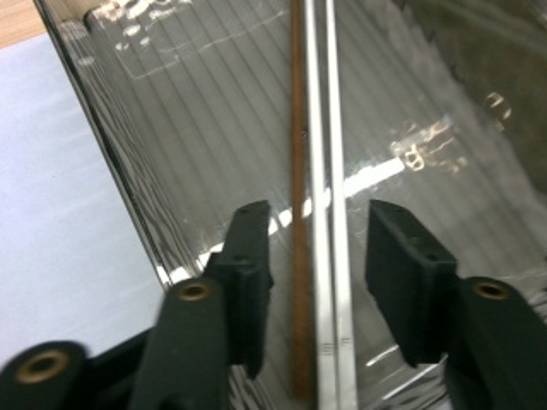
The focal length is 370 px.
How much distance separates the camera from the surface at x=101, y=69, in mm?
Approx. 206 millimeters.

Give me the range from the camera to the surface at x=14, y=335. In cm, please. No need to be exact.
Approx. 17 centimeters.

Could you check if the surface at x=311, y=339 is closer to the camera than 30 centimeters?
Yes.

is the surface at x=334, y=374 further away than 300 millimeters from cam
No.

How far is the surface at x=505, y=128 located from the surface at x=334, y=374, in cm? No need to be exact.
Approx. 13 centimeters.

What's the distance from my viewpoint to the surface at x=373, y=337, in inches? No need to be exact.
Approx. 7 inches.

